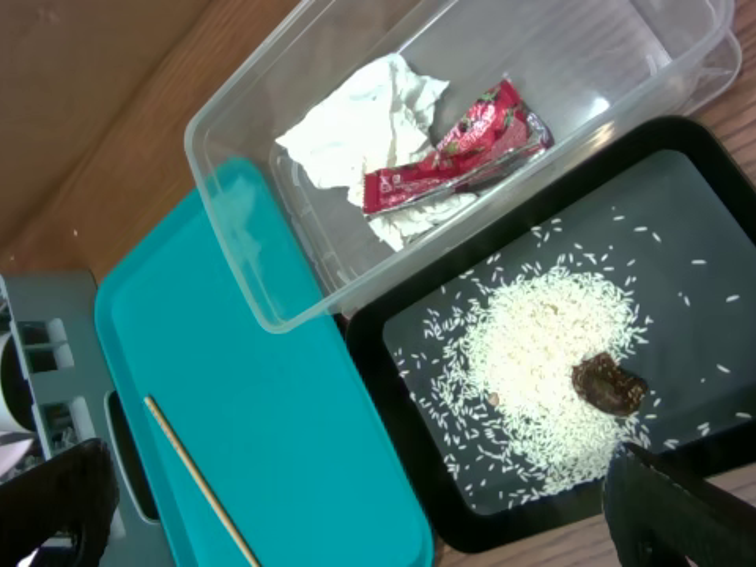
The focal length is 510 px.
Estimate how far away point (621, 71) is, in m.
0.33
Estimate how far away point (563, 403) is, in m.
0.34
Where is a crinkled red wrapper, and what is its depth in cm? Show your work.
Position in the image: (500, 131)
Endpoints: (384, 212), (530, 111)
Size in pixels = sqrt((530 - 384)**2 + (212 - 111)**2) = 178 px
Actual size ~ 11.9 cm
Depth = focal length * actual size / size in pixels = 510 * 11.9 / 178 = 34.1 cm
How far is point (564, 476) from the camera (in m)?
0.34
